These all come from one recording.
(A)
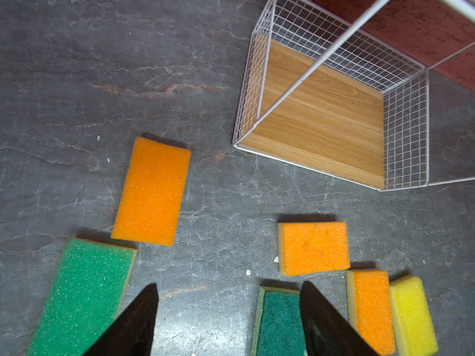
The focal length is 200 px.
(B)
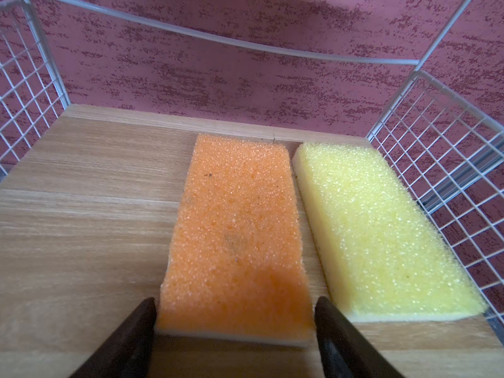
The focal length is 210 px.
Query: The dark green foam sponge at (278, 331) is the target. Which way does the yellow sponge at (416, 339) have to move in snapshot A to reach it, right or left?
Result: left
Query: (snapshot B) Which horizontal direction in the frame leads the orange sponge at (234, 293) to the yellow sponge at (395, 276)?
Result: right
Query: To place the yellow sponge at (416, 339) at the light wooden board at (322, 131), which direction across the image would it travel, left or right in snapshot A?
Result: left
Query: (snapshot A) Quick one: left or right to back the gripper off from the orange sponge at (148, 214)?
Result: right
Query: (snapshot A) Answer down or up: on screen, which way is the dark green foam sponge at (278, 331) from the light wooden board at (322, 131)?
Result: down
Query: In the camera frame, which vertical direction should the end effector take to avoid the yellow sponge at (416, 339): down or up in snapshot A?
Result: up
